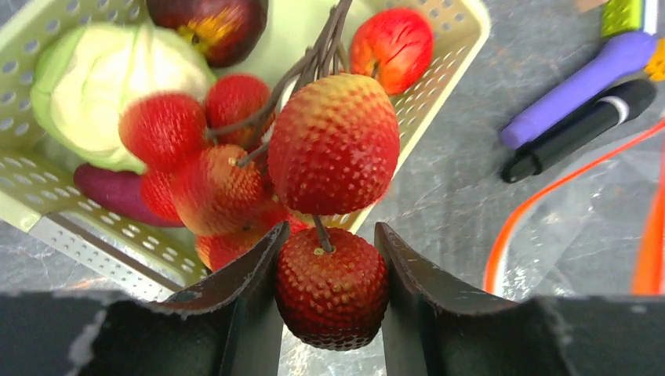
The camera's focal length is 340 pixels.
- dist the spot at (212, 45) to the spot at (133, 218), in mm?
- ~122 mm
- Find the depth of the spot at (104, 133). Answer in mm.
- It's 168 mm away.
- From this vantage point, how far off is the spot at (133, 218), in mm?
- That's 218 mm.
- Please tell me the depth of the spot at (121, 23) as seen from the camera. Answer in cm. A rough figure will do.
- Its depth is about 22 cm.
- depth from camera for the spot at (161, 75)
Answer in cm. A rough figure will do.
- Somewhere near 17 cm.
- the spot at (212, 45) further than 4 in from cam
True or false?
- true
